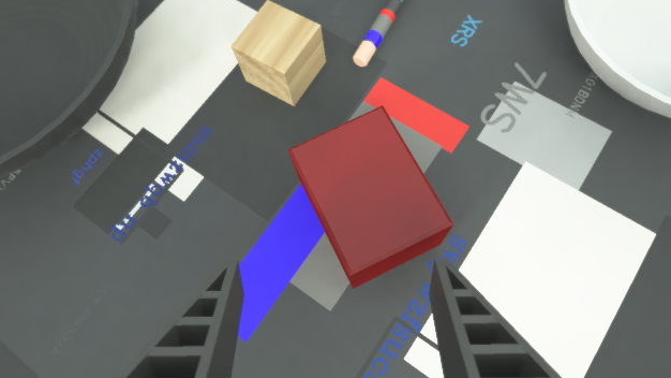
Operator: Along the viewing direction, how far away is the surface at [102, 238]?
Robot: 22.8 centimetres.
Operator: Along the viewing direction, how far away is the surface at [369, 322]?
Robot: 20.7 centimetres.
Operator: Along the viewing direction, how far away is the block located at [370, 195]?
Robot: 18.5 centimetres.
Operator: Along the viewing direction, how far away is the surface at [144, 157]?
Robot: 24.2 centimetres.
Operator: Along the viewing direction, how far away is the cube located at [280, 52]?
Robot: 22.0 centimetres.
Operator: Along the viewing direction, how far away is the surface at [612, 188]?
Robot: 22.0 centimetres.
